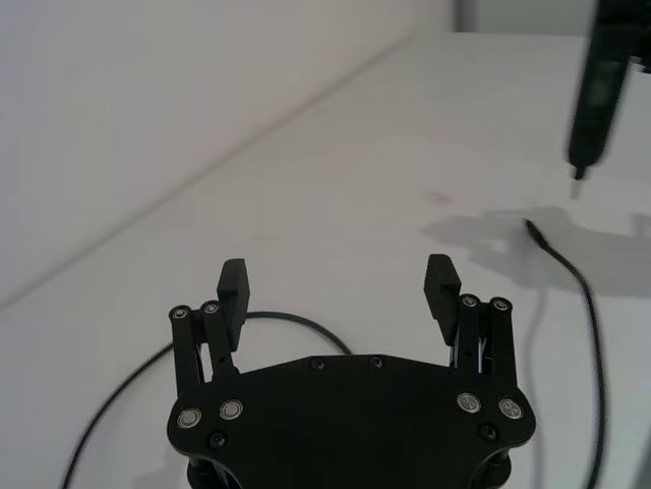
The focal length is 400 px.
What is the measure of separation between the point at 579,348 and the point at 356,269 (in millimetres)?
186

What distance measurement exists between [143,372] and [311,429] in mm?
273

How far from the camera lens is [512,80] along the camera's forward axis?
70.7 cm

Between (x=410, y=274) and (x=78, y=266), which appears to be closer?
(x=410, y=274)

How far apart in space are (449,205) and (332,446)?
387 millimetres

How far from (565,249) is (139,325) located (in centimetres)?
39.8

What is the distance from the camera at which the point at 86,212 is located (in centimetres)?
45.1

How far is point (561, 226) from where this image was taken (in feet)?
1.284

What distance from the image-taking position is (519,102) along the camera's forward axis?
627 mm

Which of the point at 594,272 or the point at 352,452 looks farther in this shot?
the point at 594,272

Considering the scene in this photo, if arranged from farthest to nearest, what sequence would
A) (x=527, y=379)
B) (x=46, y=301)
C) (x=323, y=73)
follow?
(x=323, y=73) → (x=46, y=301) → (x=527, y=379)

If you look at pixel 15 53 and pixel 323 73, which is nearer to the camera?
pixel 15 53

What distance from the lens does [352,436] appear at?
101 mm

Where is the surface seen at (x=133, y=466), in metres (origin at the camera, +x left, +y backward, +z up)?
(0.126, -0.263, -0.146)

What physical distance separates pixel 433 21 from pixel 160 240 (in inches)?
32.26

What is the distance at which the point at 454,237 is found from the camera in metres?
0.400

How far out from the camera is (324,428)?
103mm

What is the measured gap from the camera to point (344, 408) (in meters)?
0.108

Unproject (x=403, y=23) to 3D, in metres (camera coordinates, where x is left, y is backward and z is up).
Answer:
(-0.167, -0.842, 0.470)

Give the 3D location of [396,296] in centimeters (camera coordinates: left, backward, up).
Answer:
(-6.1, -34.4, -4.4)

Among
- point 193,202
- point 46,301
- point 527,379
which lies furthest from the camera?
point 193,202

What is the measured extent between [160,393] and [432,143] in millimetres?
471

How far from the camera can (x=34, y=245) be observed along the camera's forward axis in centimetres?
42.1
